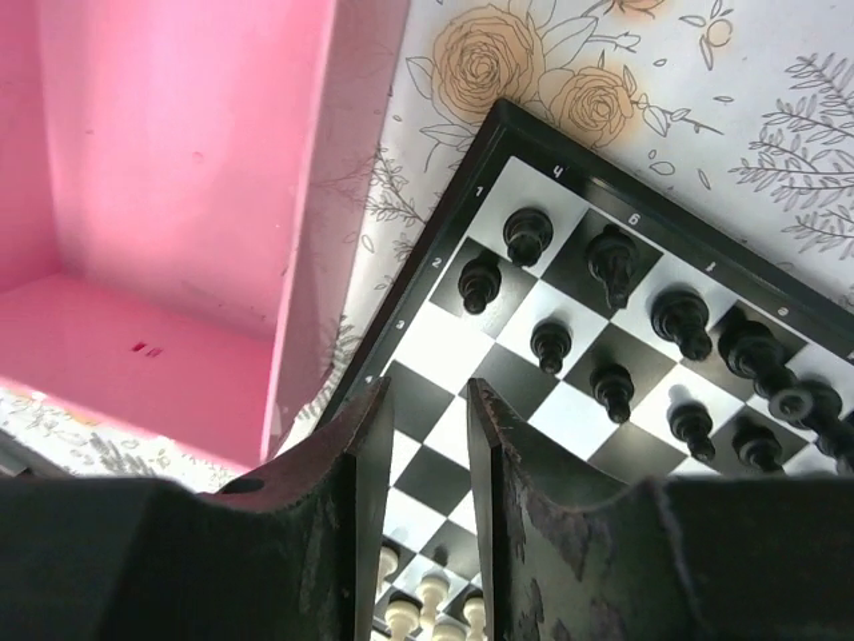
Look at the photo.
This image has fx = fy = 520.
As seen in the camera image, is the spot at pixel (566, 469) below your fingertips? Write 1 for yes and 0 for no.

1.

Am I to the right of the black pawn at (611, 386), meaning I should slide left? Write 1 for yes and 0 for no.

0

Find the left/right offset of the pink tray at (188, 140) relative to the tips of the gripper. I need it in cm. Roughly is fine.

Something like 10 centimeters left.

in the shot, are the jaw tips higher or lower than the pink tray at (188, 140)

In the shot, the jaw tips appear lower than the pink tray at (188, 140).

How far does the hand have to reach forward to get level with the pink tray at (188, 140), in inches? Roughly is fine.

About 5 inches, forward only.

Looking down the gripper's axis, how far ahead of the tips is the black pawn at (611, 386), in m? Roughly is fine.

Close to 0.03 meters.

